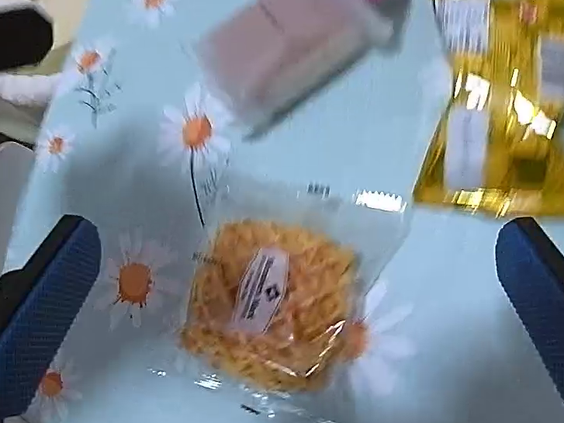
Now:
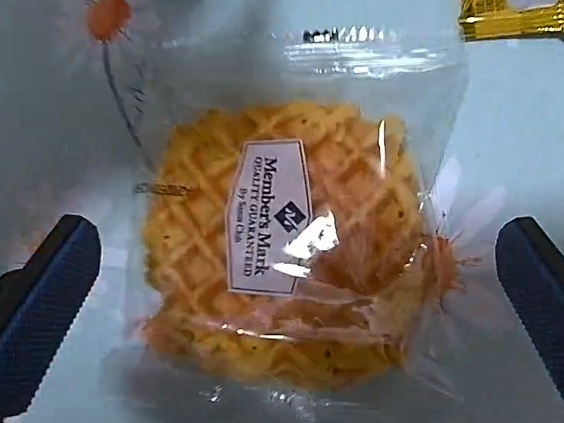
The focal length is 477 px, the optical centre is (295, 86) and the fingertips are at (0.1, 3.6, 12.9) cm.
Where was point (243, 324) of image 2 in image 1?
[233, 343]
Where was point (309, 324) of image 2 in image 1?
[267, 352]
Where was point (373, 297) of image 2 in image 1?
[304, 347]
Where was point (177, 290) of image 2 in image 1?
[203, 316]
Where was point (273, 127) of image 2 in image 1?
[278, 239]
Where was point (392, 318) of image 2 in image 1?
[313, 361]
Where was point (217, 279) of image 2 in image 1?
[226, 316]
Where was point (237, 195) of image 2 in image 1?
[248, 274]
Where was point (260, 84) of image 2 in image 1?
[280, 208]
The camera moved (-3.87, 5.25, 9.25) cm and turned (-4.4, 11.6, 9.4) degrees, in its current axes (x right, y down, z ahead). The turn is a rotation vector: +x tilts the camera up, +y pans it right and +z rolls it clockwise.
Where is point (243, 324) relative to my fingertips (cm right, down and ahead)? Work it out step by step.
Same point in image 1: (233, 343)
Lens distortion: large, but it has little effect on this depth
With the camera's turn undone = (233, 343) rotated by (4.4, -11.6, -9.4) degrees = (177, 321)
Shift in x = 177 - 243 = -66 px
Pixels from centre = 177 - 295 = -118 px
Depth = (focal length · move right - pixels from centre · move ahead) / shift = (477 · (-3.87) - (-118) · 9.25) / (-66) = (-1845.99 - (-1091.5)) / (-66) = -754.49 / (-66) = 11.4 cm
Right of the camera ≈ -1.4 cm
Down from the camera ≈ 6.2 cm
Offset = (right, down, depth) - fingertips = (-1.4, 6.2, 11.4) - (0.1, 3.6, 12.9) = (-1.5, 2.6, -1.5) cm
Between the fingers? no
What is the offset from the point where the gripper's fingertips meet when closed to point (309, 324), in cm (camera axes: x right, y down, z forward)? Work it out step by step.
Same point in image 1: (267, 352)
Lens distortion: large, but it has little effect on this depth
With the camera's turn undone = (267, 352) rotated by (4.4, -11.6, -9.4) degrees = (212, 320)
Shift in x = 212 - 309 = -97 px
Pixels from centre = 212 - 295 = -83 px
Depth = (focal length · move right - pixels from centre · move ahead) / shift = (477 · (-3.87) - (-83) · 9.25) / (-97) = (-1845.99 - (-767.75)) / (-97) = -1078.24 / (-97) = 11.1 cm
Right of the camera ≈ 0.4 cm
Down from the camera ≈ 6.1 cm
Offset = (right, down, depth) - fingertips = (0.4, 6.1, 11.1) - (0.1, 3.6, 12.9) = (0.3, 2.5, -1.8) cm
Between the fingers? no
